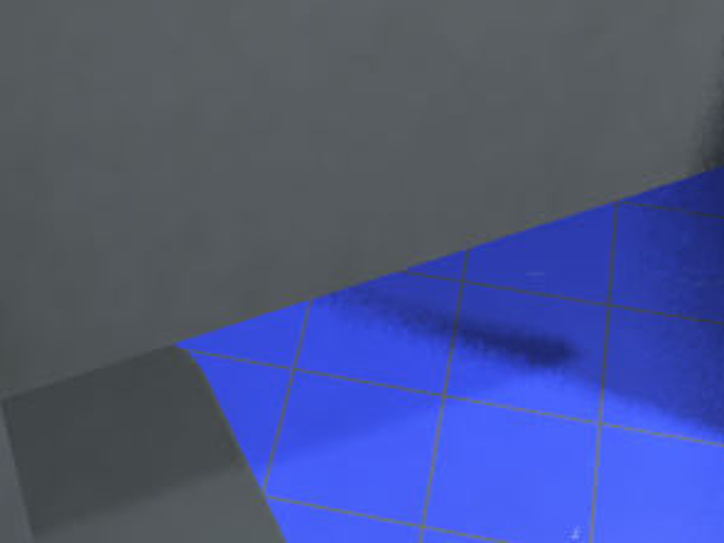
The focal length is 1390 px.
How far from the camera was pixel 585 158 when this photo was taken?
1.310ft

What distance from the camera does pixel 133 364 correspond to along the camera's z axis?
1.649ft

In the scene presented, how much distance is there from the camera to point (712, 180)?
59.5cm

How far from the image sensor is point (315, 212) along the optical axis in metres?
0.363

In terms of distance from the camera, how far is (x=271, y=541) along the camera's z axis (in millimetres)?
460

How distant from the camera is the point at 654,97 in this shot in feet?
1.288
